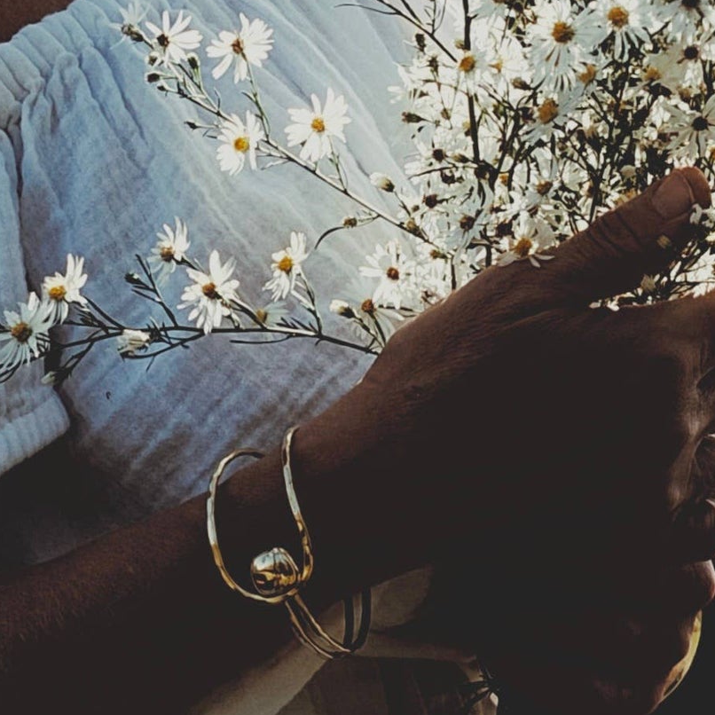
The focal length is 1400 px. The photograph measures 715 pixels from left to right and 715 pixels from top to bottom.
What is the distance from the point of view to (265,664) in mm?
1021

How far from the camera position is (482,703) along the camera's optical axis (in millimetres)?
1263

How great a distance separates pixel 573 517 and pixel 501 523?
0.06m

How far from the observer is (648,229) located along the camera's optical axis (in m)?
0.85

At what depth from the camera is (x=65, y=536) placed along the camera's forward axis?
1129mm

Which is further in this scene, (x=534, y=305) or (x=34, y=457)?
(x=34, y=457)

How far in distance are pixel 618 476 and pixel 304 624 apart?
0.79ft

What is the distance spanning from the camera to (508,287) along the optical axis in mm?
909

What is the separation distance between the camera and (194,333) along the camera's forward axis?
103 centimetres

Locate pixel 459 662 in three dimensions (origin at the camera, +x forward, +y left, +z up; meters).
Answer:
(1.19, -0.09, -0.26)

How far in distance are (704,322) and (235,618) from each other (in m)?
0.38

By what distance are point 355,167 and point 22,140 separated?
0.90ft

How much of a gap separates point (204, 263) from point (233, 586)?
0.27 meters

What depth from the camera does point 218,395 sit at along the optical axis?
1.08 metres

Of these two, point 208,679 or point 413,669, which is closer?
point 208,679

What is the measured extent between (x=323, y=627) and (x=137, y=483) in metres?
0.19

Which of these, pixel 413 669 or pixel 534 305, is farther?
pixel 413 669

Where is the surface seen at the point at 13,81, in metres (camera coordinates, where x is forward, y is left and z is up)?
(1.12, 0.27, 0.22)

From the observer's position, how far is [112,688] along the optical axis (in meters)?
0.98

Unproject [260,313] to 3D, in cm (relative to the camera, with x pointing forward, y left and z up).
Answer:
(94, 7, 3)

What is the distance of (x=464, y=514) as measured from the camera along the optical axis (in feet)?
3.19
